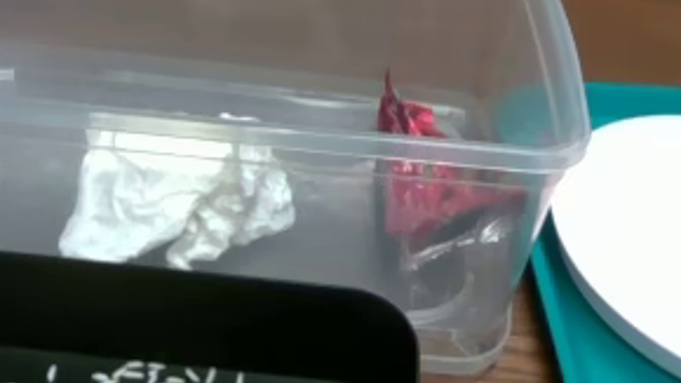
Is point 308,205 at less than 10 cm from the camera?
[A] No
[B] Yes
A
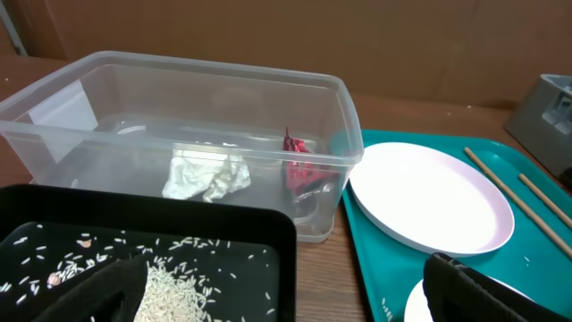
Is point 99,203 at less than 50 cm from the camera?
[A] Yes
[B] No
A
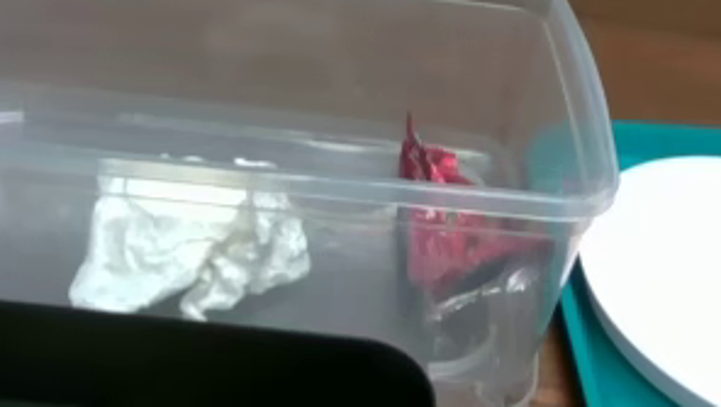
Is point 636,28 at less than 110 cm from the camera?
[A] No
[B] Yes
B
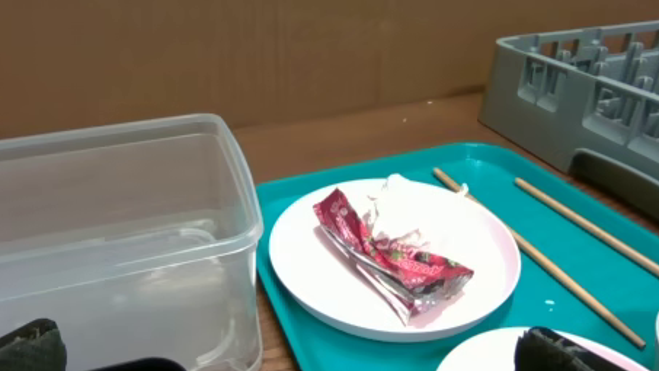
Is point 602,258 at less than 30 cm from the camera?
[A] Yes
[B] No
B
